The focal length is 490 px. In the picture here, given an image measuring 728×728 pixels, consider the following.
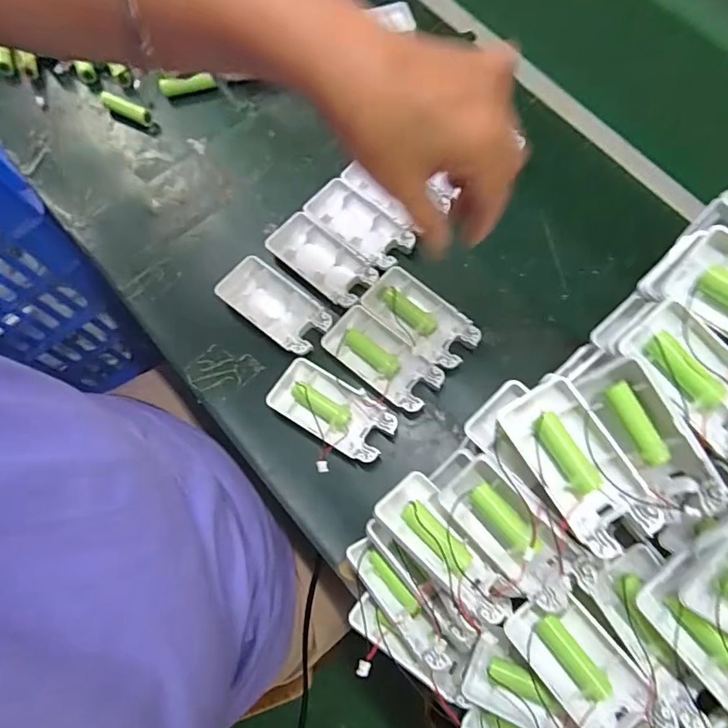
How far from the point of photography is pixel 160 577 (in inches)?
9.64

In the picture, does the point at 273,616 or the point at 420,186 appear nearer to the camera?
the point at 420,186

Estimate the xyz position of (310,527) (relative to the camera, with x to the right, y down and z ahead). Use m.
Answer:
(-0.037, 0.119, 0.346)

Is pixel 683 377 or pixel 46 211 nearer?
pixel 683 377

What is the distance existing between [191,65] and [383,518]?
25.0 cm

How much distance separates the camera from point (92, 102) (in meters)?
0.539

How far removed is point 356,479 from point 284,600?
144 millimetres

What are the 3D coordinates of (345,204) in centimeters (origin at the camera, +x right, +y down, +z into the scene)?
(-1.2, -13.4, 44.5)

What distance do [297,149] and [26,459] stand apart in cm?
36.1

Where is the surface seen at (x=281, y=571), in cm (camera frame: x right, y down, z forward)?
(-7.0, 18.2, 41.6)

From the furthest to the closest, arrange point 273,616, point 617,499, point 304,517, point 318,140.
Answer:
point 318,140 > point 273,616 > point 304,517 > point 617,499

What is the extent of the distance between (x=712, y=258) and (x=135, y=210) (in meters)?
0.459

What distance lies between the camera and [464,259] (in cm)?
41.5

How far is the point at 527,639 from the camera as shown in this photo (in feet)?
0.850

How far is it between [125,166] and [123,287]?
0.434 ft

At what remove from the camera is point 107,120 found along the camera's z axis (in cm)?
52.5

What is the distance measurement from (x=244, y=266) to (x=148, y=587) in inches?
10.50

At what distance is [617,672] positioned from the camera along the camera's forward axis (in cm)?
24.1

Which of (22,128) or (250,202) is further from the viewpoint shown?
(22,128)

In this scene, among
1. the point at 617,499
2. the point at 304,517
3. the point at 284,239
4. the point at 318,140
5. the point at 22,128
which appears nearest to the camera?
the point at 617,499

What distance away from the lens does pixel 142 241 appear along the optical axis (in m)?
0.464

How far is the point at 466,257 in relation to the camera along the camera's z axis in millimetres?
415

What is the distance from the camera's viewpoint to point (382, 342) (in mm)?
386
